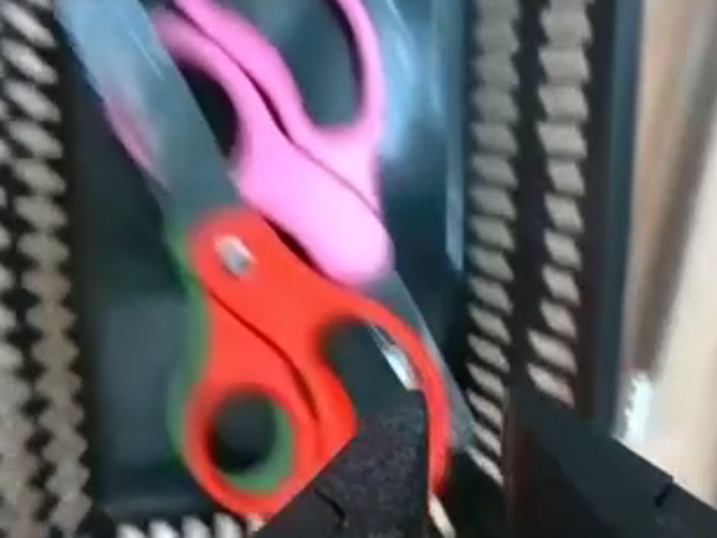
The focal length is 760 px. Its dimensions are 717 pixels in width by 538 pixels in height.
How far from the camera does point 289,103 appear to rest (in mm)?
156

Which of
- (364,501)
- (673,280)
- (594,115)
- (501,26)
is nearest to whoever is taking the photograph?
(364,501)

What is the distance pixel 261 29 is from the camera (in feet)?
0.52

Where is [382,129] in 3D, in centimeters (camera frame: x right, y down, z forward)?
(0.5, -3.0, 16.4)

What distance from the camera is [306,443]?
0.536 feet

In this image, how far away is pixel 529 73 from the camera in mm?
145

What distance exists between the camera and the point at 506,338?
0.529ft

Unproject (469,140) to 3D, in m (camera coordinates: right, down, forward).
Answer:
(0.025, -0.029, 0.169)

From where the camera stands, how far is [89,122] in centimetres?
15.3

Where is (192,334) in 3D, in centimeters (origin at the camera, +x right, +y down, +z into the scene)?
(-3.5, 1.4, 16.3)

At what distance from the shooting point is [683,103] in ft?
0.60

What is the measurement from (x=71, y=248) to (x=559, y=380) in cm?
9.9

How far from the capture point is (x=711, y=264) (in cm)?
19.5

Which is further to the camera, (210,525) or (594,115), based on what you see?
(210,525)

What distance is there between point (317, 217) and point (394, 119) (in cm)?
2.9

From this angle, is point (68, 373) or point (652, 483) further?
point (68, 373)

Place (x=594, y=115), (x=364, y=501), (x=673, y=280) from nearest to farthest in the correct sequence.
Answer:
(x=364, y=501), (x=594, y=115), (x=673, y=280)

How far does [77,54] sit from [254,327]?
62 mm

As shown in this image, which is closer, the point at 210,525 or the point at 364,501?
the point at 364,501

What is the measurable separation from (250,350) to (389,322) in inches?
1.19

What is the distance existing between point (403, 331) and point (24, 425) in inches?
3.00

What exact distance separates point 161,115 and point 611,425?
0.340 feet

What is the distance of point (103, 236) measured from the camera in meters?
0.16
